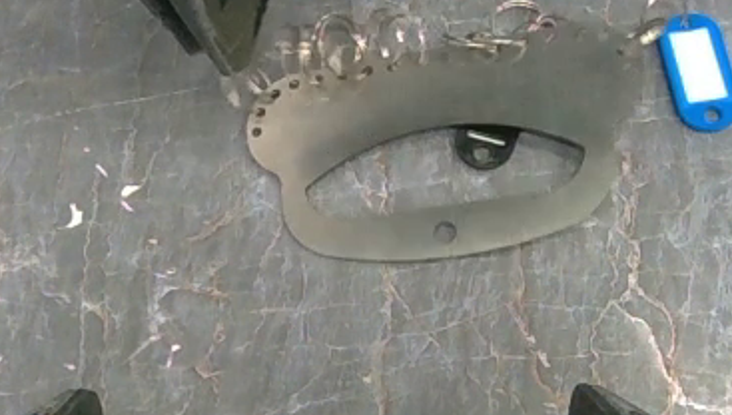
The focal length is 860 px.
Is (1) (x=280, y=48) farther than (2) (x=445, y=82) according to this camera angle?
Yes

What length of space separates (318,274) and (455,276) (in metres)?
0.051

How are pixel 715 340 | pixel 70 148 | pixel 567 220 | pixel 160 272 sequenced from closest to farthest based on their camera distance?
pixel 715 340, pixel 567 220, pixel 160 272, pixel 70 148

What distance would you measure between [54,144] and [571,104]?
21.4cm

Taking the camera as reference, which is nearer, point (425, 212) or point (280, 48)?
point (425, 212)

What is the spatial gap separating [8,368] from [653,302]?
24.3 cm

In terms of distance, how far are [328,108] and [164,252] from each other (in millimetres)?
86

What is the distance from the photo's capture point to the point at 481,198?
12.66 inches

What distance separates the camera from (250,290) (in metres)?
0.325

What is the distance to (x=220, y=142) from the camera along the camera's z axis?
354 mm

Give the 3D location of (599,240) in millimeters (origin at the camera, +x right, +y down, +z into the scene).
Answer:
(82, 12, 307)

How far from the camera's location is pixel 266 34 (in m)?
0.372

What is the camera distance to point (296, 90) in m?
0.357

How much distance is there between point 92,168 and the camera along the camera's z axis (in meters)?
0.362

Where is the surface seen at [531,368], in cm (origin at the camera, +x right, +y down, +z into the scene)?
(5.6, 5.5, 29.2)

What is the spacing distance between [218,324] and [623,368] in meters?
0.146

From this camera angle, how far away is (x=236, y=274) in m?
0.329

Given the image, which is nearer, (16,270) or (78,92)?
(16,270)

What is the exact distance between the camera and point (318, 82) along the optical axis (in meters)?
0.357

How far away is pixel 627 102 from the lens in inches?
12.84

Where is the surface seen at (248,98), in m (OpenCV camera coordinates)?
(-0.049, -0.044, 0.360)

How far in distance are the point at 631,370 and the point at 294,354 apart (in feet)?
0.385

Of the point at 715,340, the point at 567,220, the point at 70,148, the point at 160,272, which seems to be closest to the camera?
the point at 715,340
